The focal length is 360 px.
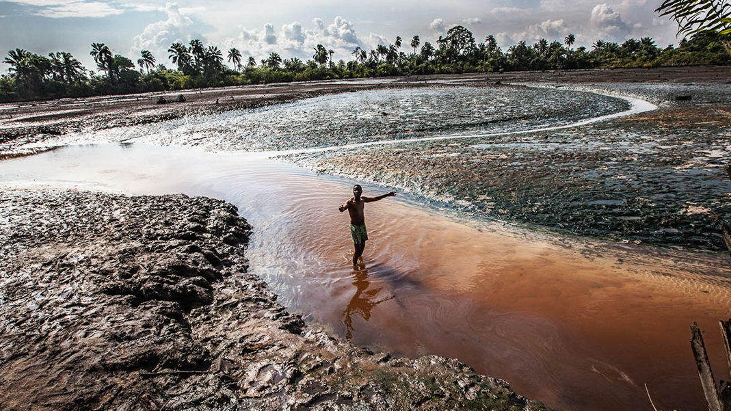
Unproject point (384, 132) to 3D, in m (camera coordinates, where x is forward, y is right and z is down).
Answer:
(18.96, 0.97, -3.79)

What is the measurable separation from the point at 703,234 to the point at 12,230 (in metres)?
14.0

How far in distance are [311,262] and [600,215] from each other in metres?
6.28

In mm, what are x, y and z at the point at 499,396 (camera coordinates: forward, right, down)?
(3673, 1353, 1941)

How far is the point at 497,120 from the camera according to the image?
805 inches

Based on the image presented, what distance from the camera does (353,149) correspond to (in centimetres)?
1573

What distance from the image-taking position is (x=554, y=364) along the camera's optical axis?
430cm

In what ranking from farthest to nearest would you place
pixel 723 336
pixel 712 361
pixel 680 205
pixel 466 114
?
pixel 466 114 → pixel 680 205 → pixel 712 361 → pixel 723 336

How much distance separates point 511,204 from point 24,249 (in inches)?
408

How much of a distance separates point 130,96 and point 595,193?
242 ft

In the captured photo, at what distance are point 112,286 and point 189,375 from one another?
2315mm

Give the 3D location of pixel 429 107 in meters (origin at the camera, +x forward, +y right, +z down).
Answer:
(27.08, 4.70, -7.25)

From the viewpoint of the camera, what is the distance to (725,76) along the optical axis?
36595 mm

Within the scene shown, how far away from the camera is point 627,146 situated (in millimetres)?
13135

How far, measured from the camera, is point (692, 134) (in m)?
14.2

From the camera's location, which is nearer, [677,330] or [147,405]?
[147,405]

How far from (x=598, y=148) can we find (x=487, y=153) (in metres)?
3.78

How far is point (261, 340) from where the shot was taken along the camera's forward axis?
454cm

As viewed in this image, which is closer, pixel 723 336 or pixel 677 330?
pixel 723 336

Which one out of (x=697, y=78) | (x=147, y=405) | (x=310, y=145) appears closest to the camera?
(x=147, y=405)

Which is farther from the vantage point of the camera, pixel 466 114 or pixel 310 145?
pixel 466 114

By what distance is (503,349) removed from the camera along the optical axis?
4585 mm

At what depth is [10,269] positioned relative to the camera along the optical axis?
5952 millimetres
